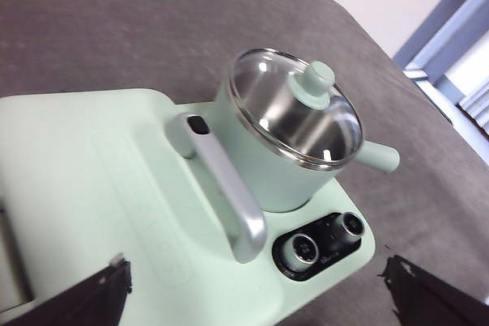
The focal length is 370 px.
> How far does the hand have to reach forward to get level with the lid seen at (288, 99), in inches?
10.0
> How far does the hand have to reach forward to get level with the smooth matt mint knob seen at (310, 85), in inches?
9.9
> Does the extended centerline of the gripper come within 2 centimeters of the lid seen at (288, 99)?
Nope.
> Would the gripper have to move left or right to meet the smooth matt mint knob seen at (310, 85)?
right
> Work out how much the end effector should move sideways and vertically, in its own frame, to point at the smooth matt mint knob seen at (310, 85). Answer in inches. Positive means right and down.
1.9, -1.3
